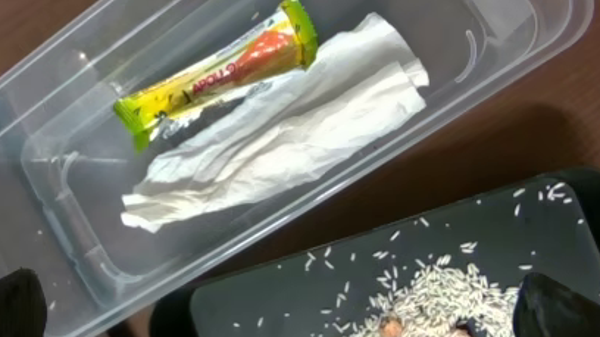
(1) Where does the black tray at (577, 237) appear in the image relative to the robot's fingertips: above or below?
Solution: Above.
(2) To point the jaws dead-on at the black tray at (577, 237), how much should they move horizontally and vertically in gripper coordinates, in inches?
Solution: Right 6.8 inches, down 3.6 inches.
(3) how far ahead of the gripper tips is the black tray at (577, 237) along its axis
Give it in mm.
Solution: Around 151 millimetres.
